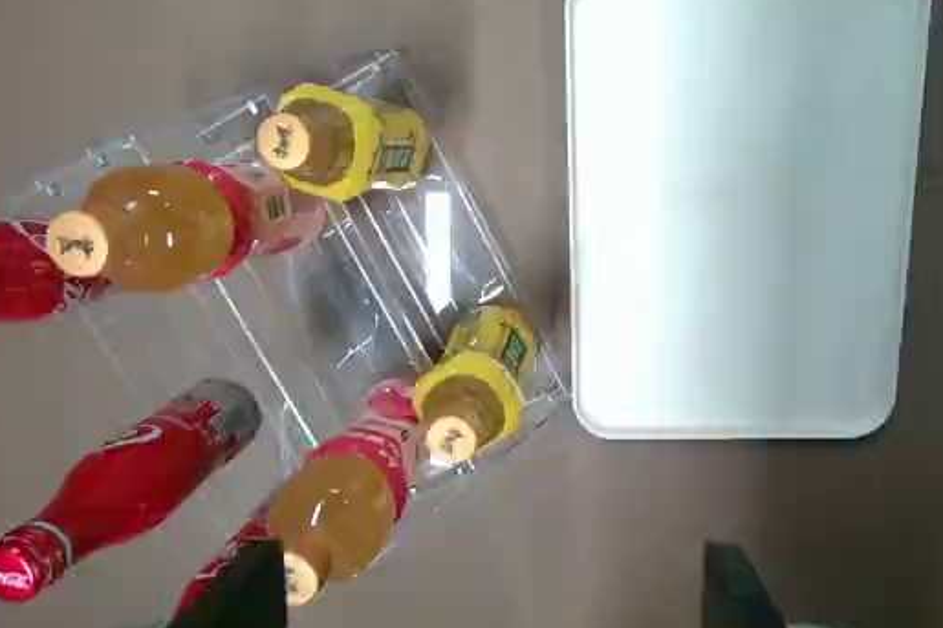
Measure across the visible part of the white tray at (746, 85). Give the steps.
Actual size ≈ 26.5 cm
Opposite edges: (572, 192), (912, 192)
Apparent size = 912 - 572 = 340 px
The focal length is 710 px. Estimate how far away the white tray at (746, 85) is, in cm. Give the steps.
Distance from the camera = focal length × actual size / apparent size = 710 × 26.5 / 340 = 55.3 cm
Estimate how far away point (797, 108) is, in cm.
54.1
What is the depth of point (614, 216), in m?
0.572
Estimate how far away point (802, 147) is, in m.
0.547
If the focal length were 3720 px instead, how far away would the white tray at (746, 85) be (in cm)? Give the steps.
Distance from the camera = focal length × actual size / apparent size = 3720 × 26.5 / 340 = 289.9 cm
